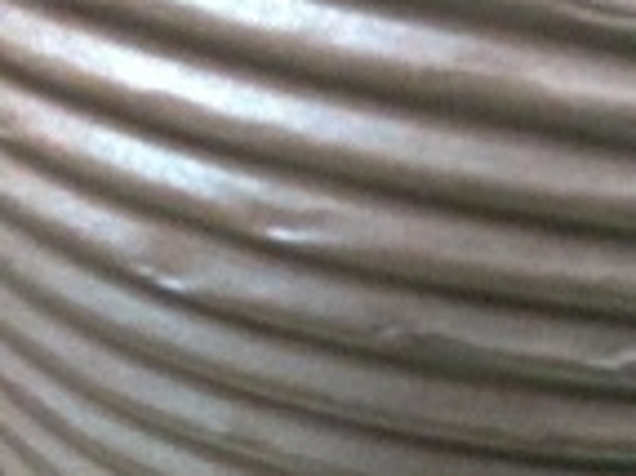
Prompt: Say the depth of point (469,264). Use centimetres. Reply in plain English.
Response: I'd estimate 4.9 centimeters.

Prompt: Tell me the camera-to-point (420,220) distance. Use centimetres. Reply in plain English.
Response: I'd say 4.8 centimeters.

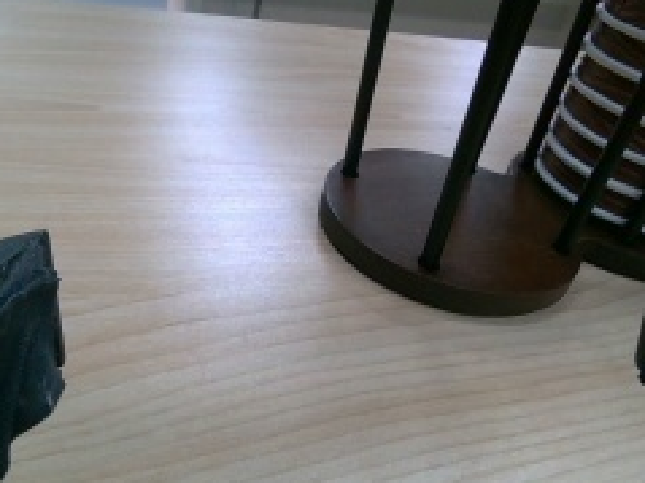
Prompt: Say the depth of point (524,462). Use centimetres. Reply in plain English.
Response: I'd estimate 16.3 centimeters.

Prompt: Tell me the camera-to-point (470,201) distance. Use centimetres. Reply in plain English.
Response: I'd say 26.0 centimeters.

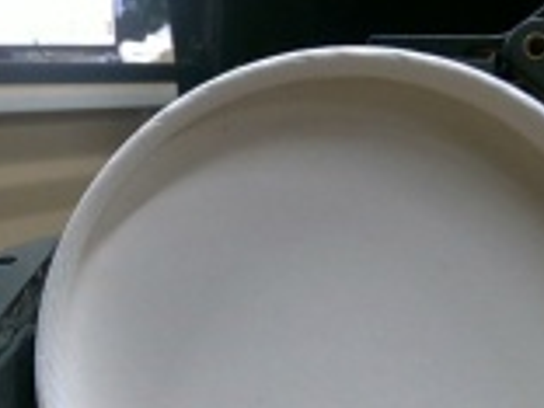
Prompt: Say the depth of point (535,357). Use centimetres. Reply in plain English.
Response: I'd estimate 8.6 centimeters.

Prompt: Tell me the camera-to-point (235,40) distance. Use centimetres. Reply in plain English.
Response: I'd say 164.9 centimeters.

